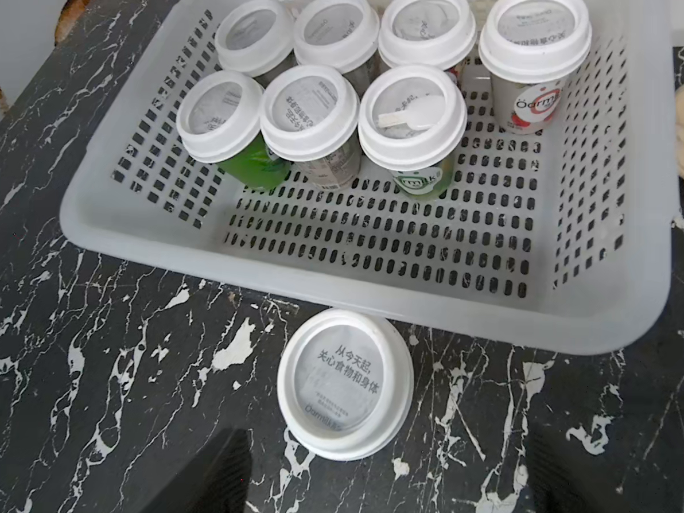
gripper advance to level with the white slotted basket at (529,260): 17 centimeters.
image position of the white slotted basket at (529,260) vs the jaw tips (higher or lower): Higher.
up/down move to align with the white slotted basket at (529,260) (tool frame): 5 centimeters down.
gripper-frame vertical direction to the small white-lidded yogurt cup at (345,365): Down.
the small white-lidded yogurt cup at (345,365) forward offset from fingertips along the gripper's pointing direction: 9 centimeters.
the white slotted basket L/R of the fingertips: Right.
